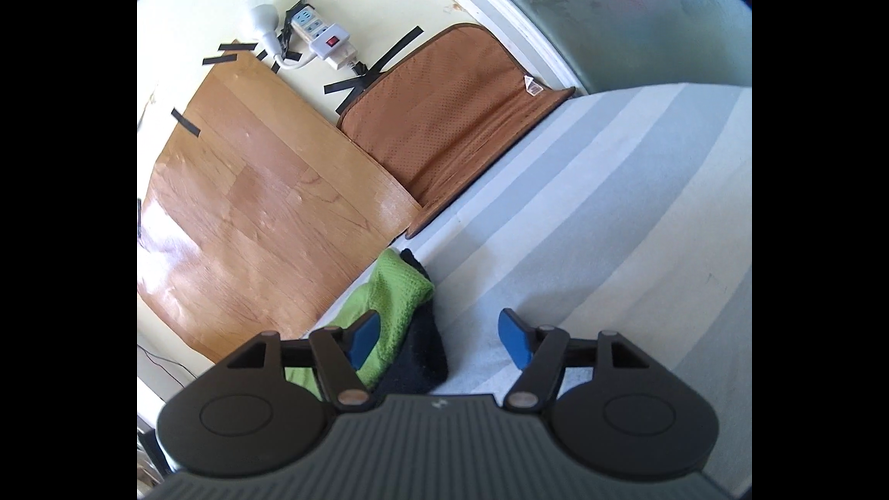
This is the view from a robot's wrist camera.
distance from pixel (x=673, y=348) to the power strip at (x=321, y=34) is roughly 58 centimetres
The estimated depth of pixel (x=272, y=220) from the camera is 51 centimetres.
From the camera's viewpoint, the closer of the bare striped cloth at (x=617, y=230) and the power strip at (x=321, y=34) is the bare striped cloth.
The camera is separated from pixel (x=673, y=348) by 8 centimetres.
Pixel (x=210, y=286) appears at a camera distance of 52 centimetres.
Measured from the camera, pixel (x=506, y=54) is 48 centimetres away.
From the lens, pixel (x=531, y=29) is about 39 centimetres away.
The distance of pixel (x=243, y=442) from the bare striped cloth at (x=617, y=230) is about 18 centimetres.
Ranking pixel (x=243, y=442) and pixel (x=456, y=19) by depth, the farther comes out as pixel (x=456, y=19).
